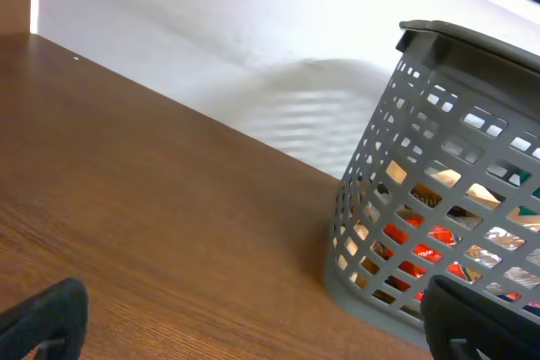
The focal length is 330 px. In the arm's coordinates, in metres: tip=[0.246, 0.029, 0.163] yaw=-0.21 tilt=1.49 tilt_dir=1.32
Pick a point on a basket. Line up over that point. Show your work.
Basket: pixel (461, 195)
Spot straight below the gripper: below the image
Error right in the image ≈ 0.162 m
Error up in the image ≈ 0.142 m
Image right, in the arm's axes = (cos(yaw), sin(yaw)) = (cos(-0.21), sin(-0.21)) = (0.978, -0.208)
Image up, in the arm's axes = (-sin(yaw), cos(yaw)) = (0.208, 0.978)
Move = error right × image right + error up × image up = 0.162 × (0.978, -0.208) + 0.142 × (0.208, 0.978) = (0.188, 0.105) m
Target = tip + move = (0.246, 0.029) + (0.188, 0.105) = (0.434, 0.134) m
Distance to move = √(0.188² + 0.105²) = 0.215 m
Lined up before the move (within 0.02 m)? 0.215 ≥ 0.02, so no
